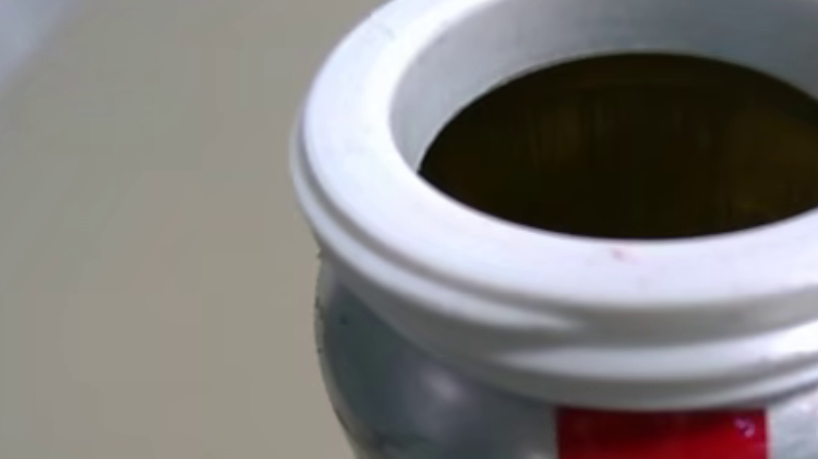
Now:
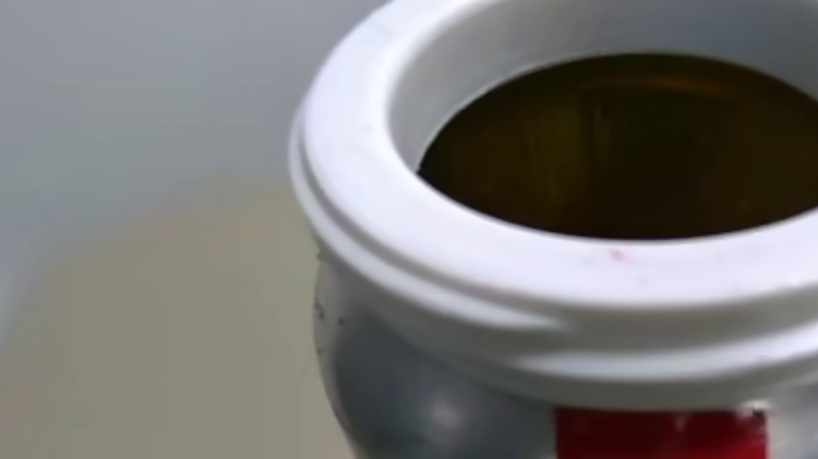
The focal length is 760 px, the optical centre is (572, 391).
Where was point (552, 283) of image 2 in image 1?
moved
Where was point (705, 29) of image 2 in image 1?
moved
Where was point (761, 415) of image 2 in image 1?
moved
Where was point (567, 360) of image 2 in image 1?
moved
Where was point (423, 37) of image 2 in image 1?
moved
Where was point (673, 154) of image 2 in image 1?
moved
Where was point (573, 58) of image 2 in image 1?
moved
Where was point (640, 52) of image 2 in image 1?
moved
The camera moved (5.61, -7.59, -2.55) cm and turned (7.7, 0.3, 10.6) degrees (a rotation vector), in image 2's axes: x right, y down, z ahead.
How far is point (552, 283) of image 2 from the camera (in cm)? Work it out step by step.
Same point in image 1: it moved, so can't triangulate
Estimated depth ≈ 5.1 cm
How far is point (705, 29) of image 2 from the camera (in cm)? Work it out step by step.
Same point in image 1: it moved, so can't triangulate
Estimated depth ≈ 7.7 cm
